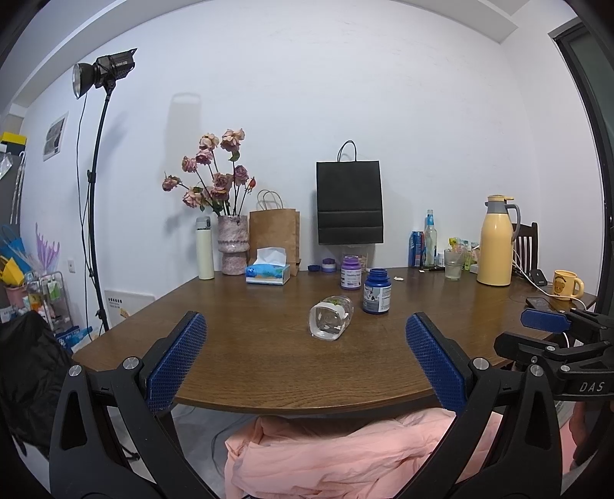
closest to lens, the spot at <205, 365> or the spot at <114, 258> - The spot at <205, 365>
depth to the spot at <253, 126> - 96.2 cm
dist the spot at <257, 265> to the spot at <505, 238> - 87.4 cm
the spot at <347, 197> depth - 87.8 cm
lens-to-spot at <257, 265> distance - 80.3 cm
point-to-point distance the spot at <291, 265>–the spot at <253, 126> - 64.3 cm
